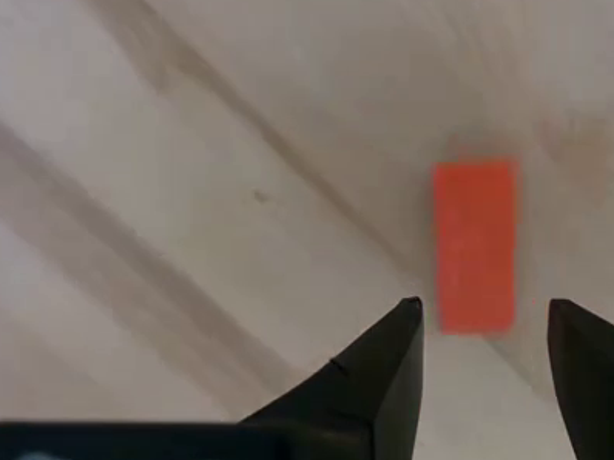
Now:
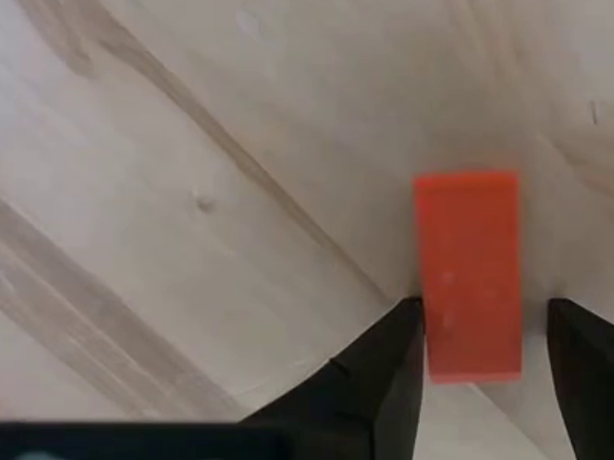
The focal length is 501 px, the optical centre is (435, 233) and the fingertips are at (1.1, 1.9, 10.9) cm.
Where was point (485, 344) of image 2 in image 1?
[485, 302]
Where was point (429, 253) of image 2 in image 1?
[443, 226]
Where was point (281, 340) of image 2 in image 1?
[324, 309]
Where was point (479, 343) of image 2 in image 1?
[480, 297]
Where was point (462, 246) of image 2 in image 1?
[467, 219]
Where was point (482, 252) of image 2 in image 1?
[482, 223]
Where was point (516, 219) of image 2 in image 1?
[508, 196]
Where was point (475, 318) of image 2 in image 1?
[477, 277]
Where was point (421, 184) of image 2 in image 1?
[438, 171]
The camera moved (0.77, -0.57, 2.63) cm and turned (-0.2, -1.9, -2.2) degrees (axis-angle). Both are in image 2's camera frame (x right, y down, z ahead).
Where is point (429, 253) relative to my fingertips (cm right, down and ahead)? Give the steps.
In image 1: (443, 226)
Lens distortion: small
With the camera's turn undone = (443, 226) rotated by (0.2, 1.9, 2.2) degrees = (460, 225)
Parallax in x = 460 - 429 = 31 px
Pixels from centre = 460 - 435 = 25 px
Depth = (focal length * move right - pixels from centre * move ahead) / parallax = (501 * 0.77 - 25 * 2.63) / 31 = (385.77 - 65.75) / 31 = 320.02 / 31 = 10.3 cm
Right of the camera = (x - centre x) * depth / focal length = (429 - 435) * 10.3 / 501 = -0.1 cm
Down from the camera = (y - centre y) * depth / focal length = (253 - 233) * 10.3 / 501 = 0.4 cm
From the fingertips = (right, down, depth) - fingertips = (-0.1, 0.4, 10.3) - (1.1, 1.9, 10.9) = (-1.2, -1.5, -0.6) cm
Would the fingertips close on that exact spot? maybe
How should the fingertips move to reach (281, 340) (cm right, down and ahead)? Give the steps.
In image 1: (324, 309)
Lens distortion: small
With the camera's turn undone = (324, 309) rotated by (0.2, 1.9, 2.2) degrees = (339, 303)
Parallax in x = 339 - 281 = 58 px
Pixels from centre = 339 - 435 = -96 px
Depth = (focal length * move right - pixels from centre * move ahead) / parallax = (501 * 0.77 - (-96) * 2.63) / 58 = (385.77 - (-252.48)) / 58 = 638.25 / 58 = 11.0 cm
Right of the camera = (x - centre x) * depth / focal length = (281 - 435) * 11.0 / 501 = -3.4 cm
Down from the camera = (y - centre y) * depth / focal length = (340 - 233) * 11.0 / 501 = 2.3 cm
From the fingertips = (right, down, depth) - fingertips = (-3.4, 2.3, 11.0) - (1.1, 1.9, 10.9) = (-4.5, 0.4, 0.1) cm
Would the fingertips close on that exact spot? maybe
